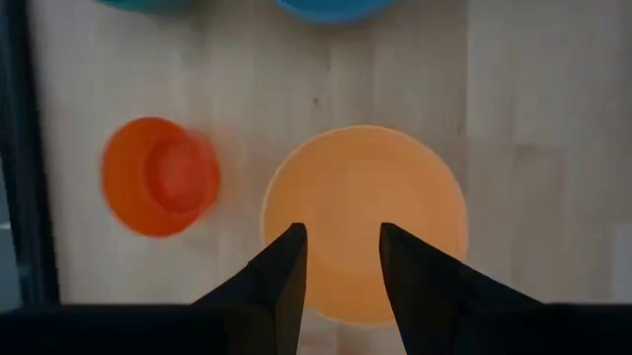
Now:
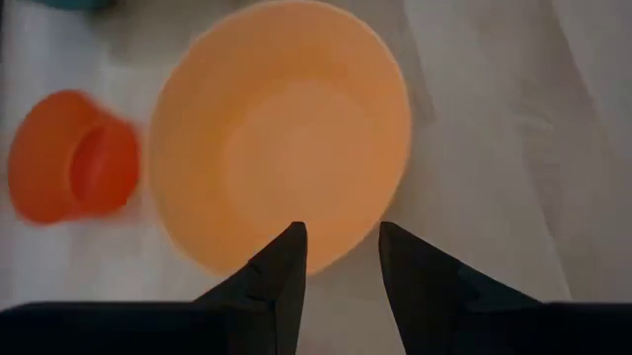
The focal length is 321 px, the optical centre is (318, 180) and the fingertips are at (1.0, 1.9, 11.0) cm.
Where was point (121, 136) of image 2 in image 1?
[202, 149]
